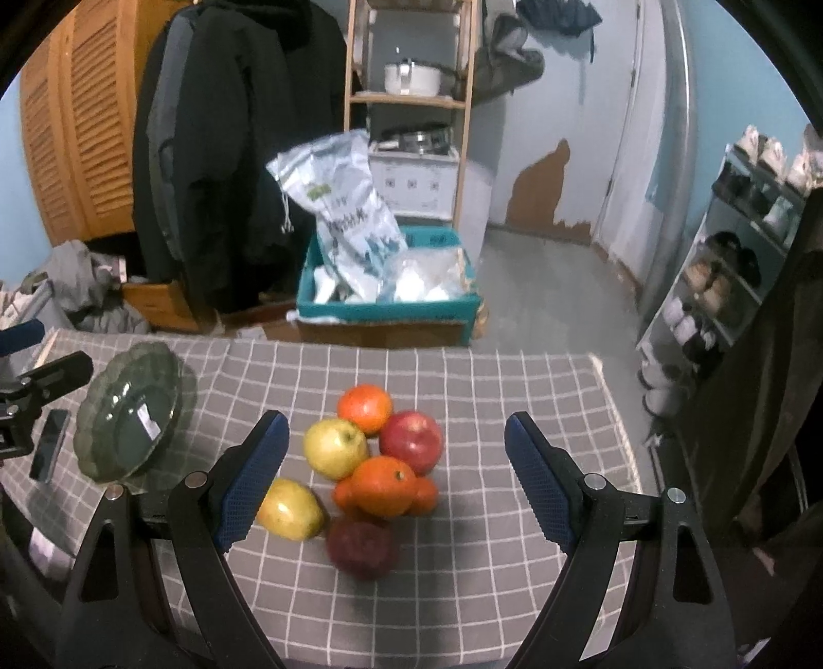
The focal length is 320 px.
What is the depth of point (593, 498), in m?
0.063
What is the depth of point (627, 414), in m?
0.811
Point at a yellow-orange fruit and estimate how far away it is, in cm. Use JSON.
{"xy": [291, 508], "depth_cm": 25.9}
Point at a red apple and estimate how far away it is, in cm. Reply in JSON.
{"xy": [413, 440], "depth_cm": 31.5}
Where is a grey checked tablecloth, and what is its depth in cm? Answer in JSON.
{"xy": [515, 381], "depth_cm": 43.3}
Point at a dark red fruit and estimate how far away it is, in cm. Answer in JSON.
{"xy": [361, 548], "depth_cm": 23.4}
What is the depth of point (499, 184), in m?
1.461
